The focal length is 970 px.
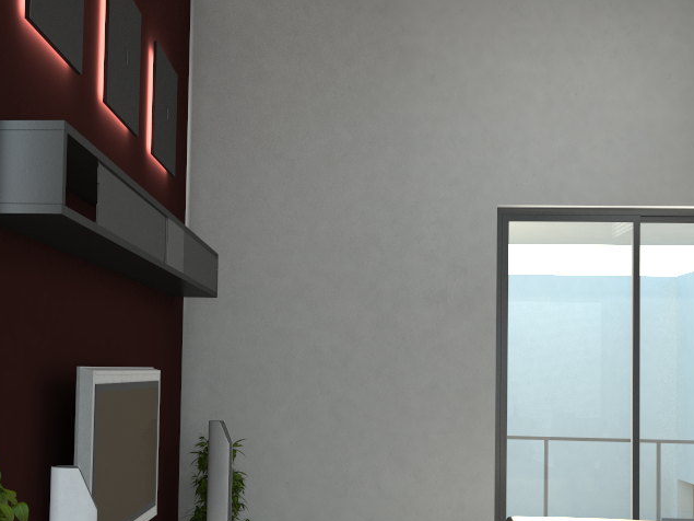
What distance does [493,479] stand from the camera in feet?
22.5

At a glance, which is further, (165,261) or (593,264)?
(593,264)

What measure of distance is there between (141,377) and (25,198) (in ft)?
6.07

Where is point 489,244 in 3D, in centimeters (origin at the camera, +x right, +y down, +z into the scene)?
(101, -11, 704)

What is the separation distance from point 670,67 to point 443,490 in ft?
11.2

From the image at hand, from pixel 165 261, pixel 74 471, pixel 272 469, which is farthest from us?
pixel 272 469

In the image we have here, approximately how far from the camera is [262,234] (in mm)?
7057

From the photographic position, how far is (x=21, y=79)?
3536mm

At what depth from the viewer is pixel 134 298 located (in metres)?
5.42

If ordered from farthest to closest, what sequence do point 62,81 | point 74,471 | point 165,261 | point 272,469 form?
1. point 272,469
2. point 165,261
3. point 62,81
4. point 74,471

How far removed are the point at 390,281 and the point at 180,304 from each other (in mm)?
1518

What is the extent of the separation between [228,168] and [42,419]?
3619 millimetres

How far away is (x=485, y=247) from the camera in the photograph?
704 cm

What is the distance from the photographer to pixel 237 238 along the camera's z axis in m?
7.06

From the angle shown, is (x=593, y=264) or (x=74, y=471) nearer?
(x=74, y=471)

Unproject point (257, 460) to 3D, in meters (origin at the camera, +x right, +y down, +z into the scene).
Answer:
(-0.64, 1.43, 6.87)

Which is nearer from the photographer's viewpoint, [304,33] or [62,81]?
[62,81]

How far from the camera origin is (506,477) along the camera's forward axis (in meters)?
6.95

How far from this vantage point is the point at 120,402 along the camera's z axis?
4269 mm

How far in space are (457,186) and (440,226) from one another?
12.1 inches

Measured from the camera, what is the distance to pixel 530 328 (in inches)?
279

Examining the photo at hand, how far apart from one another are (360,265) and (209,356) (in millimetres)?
1275

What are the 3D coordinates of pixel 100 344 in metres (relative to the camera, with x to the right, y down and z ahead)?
(-1.21, 0.41, 4.65)
